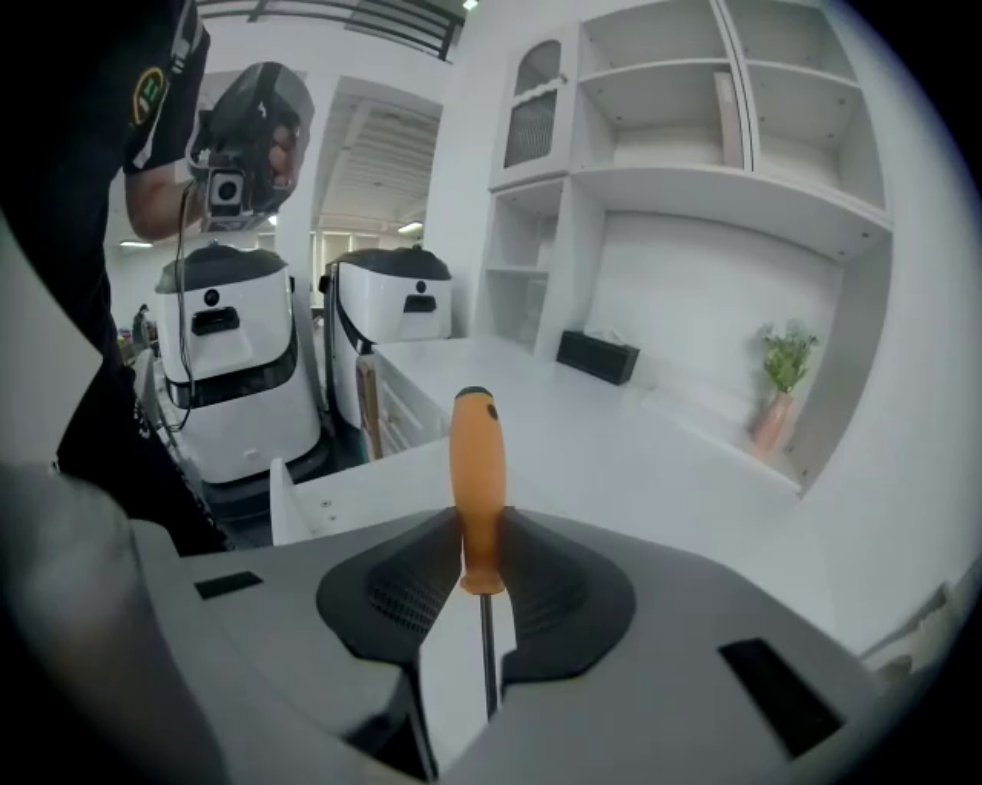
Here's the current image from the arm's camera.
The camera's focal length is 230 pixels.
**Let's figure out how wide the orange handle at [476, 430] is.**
To grasp the orange handle at [476, 430], the gripper must open about 2.4 centimeters.

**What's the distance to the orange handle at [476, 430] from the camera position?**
The estimated depth of the orange handle at [476, 430] from the camera is 10.8 centimeters.

